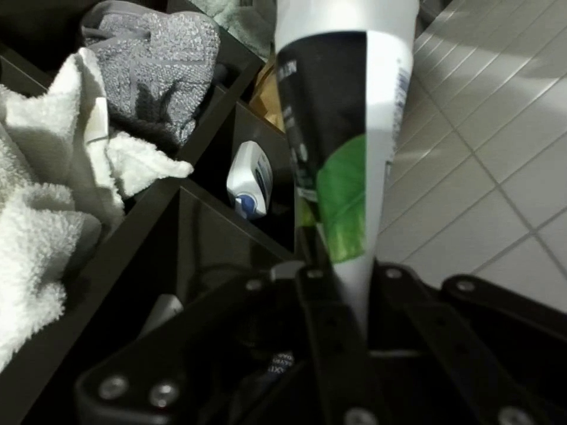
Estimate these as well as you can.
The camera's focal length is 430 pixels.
So how far away from us is the downward-slanting tube at <329, 124> in this picture? 136 mm
Find the distance between the small white bottle at <253, 177> and the camera. 535 mm
What depth would a depth sensor at the camera report for the spot at pixel <268, 181>? 592 mm
Which of the held tube at <340, 160> and the spot at pixel <426, 353> is at the front, depth-wise? the spot at pixel <426, 353>
Tell me how far it is between the small white bottle at <253, 177> and the downward-slanting tube at <329, 124>. 402 mm
Does the spot at pixel <104, 21> or the spot at pixel <552, 123> sit farther from the camera? the spot at pixel <104, 21>
Find the distance between the spot at pixel <44, 191> and the camera. 243 mm
How far from the spot at pixel <552, 123> is the held tube at <340, 160>? 331 mm
